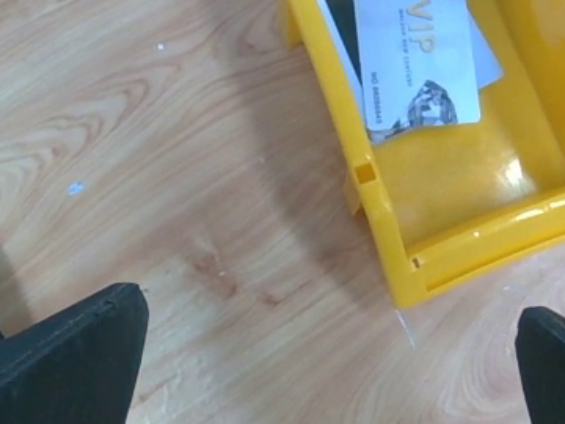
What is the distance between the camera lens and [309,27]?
0.265 meters

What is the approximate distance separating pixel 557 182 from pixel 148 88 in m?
0.209

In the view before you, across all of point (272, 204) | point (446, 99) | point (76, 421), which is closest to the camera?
point (76, 421)

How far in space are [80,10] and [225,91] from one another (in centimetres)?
8.6

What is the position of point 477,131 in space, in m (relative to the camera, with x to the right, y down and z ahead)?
(0.097, -0.040, 0.331)

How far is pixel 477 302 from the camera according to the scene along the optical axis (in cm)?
32.5

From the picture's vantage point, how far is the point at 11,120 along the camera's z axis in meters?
0.348

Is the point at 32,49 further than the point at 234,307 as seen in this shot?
Yes

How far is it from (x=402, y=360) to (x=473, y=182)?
9.3cm

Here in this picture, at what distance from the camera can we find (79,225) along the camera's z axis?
1.114 feet

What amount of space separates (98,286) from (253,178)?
0.092 meters

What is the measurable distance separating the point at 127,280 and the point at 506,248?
179 millimetres

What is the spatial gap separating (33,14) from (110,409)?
0.897 ft

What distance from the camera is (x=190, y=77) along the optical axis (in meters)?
0.347

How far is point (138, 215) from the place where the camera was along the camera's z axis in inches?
13.34

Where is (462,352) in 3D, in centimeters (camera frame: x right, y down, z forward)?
(8.7, 6.8, 32.2)

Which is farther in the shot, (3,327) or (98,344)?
(3,327)

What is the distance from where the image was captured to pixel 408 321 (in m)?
0.325

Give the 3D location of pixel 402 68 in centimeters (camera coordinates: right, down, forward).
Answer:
(5.7, -6.7, 31.8)

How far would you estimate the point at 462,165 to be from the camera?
329mm

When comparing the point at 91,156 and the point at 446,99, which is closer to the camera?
the point at 446,99

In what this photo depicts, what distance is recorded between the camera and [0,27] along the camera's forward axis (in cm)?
35.6

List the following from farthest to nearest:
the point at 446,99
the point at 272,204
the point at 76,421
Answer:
the point at 272,204, the point at 446,99, the point at 76,421
